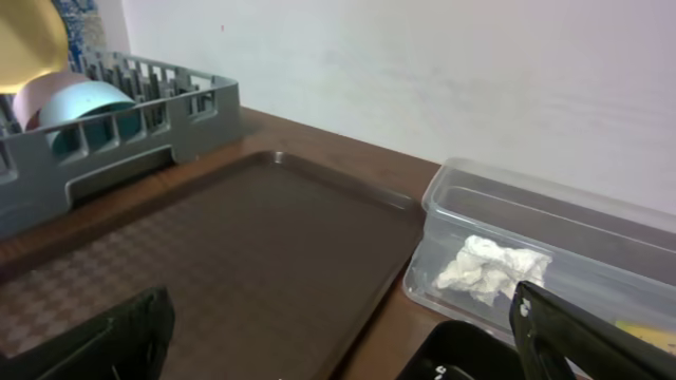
Query: How far away from the fingertips is the dark brown tray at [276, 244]? I need it in cm.
Result: Around 29.2 cm
